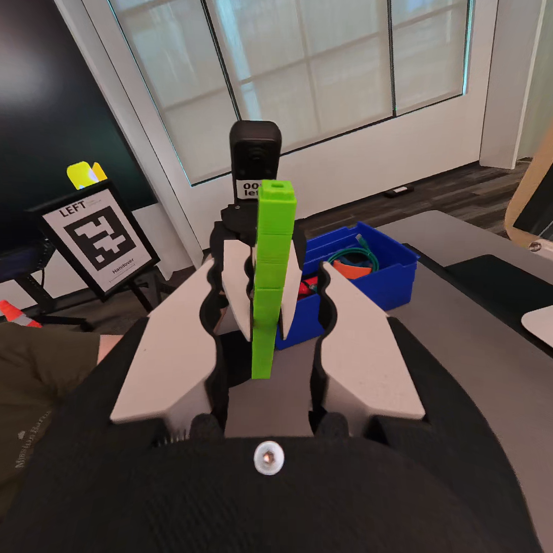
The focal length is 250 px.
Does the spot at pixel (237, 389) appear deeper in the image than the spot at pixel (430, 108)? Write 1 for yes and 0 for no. 0
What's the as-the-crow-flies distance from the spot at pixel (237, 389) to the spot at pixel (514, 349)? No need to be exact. 0.41 metres.
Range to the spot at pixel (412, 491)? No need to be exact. 0.05 metres.
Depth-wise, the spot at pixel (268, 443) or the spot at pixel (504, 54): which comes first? The spot at pixel (268, 443).
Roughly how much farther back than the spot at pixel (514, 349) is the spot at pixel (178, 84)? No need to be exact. 2.00 metres.
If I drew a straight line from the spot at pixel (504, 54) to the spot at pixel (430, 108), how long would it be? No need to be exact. 0.64 metres.
